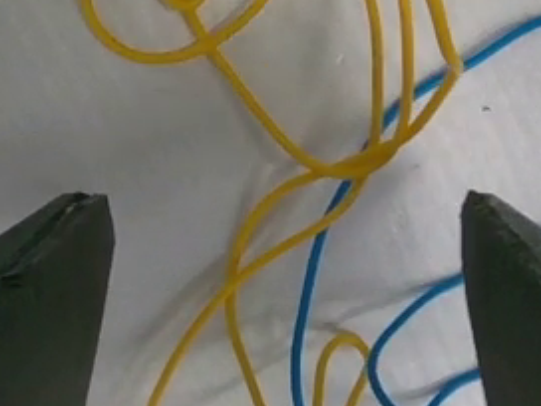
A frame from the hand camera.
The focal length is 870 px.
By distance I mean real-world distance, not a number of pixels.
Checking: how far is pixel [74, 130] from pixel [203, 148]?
Roughly 0.9 inches.
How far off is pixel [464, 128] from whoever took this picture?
6.7 inches, roughly.
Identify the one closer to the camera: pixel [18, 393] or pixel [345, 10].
It looks like pixel [18, 393] is nearer.
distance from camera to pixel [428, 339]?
7.3 inches or so.
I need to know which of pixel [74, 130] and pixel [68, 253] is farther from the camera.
Farther: pixel [74, 130]
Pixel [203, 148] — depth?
Close to 6.4 inches.
